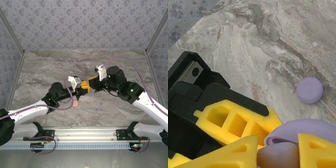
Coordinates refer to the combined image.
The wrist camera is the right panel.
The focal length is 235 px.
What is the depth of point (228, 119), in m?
0.123
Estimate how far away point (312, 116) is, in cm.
41.2
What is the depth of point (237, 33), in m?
0.598
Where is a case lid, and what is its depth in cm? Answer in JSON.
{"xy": [326, 131], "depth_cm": 10.2}
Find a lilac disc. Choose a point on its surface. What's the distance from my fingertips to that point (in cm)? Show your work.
Where the fingertips would meet: pixel (278, 147), depth ~ 9.4 cm
Lilac disc: pixel (311, 90), depth ~ 41.9 cm
Ahead = object depth - fingertip depth = 41.9 - 9.4 = 32.5 cm
Right of the fingertips ~ 6.2 cm
Down from the fingertips ~ 2.3 cm
Total distance = sqrt(ahead**2 + right**2 + down**2) = sqrt(32.5**2 + 6.2**2 + 2.3**2) = 33.2 cm
